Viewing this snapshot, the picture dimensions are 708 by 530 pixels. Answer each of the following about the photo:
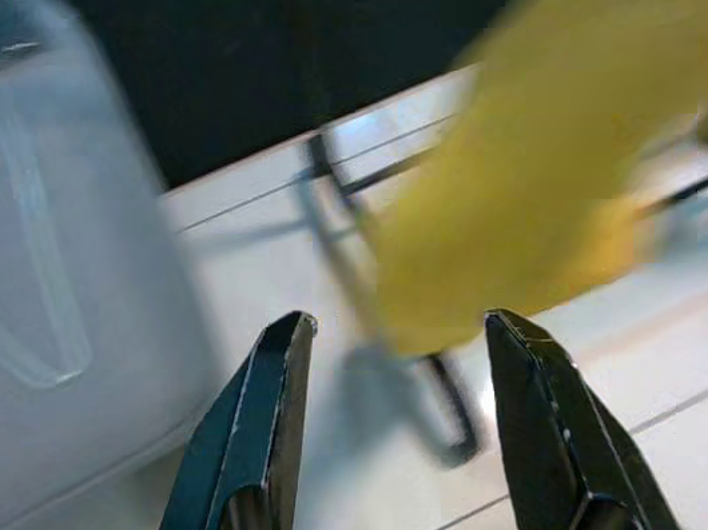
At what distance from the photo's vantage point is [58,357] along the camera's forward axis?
0.417m

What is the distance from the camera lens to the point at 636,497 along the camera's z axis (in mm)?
67

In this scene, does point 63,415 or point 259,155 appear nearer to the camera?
point 63,415

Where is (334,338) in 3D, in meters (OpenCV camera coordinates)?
(-0.029, 0.108, 0.792)

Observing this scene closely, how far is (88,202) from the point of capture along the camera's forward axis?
19.37 inches

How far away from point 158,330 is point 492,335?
1.273ft

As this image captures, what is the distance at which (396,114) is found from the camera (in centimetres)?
91.0

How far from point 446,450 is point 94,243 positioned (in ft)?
1.654

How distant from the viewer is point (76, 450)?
1.335 ft

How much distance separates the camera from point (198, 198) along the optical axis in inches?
34.41

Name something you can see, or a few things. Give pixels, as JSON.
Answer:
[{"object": "pale tiled floor", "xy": [696, 443]}]

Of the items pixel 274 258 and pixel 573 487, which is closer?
pixel 573 487

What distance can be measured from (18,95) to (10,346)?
0.268 m

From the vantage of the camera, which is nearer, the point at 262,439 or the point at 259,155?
the point at 262,439

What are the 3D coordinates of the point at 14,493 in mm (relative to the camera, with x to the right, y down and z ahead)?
(-249, 167, 396)

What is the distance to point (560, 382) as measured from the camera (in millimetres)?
83

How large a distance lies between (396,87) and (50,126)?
0.572 meters

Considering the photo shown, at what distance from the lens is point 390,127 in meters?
0.901
